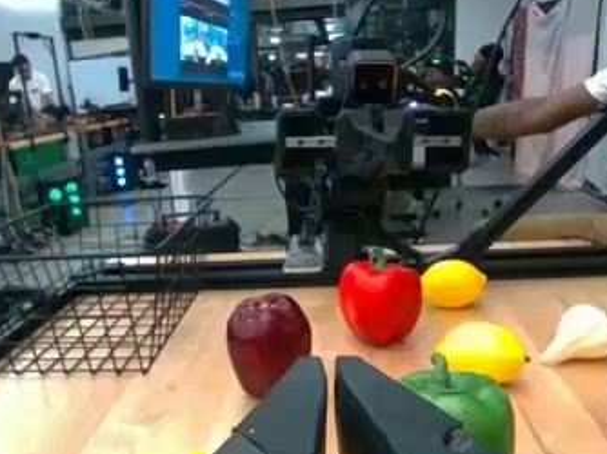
If the image were mistakenly rotated a full 360 degrees, which side of centre would the lemon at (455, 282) land on, left or right? right
Suppose two grippers wait at opposite side edges of the image. Which one, right or left, has the longer reach to the lemon? left
